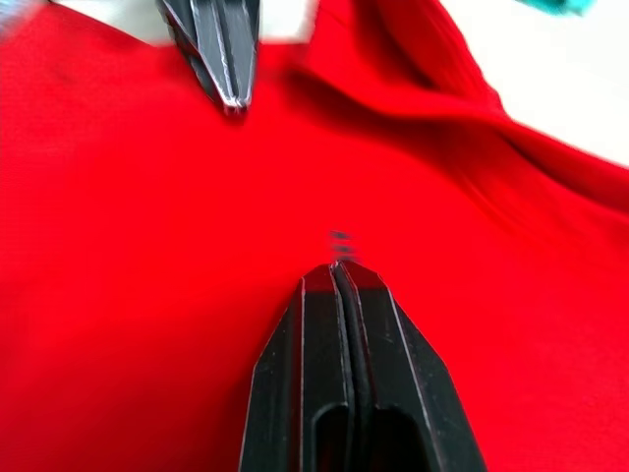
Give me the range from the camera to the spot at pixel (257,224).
10.5 cm

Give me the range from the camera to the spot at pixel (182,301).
9.1 cm

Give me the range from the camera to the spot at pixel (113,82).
11.8 cm

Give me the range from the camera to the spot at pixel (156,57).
12.5 cm

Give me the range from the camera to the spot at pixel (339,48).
13.8 cm

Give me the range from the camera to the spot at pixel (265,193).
11.1 cm

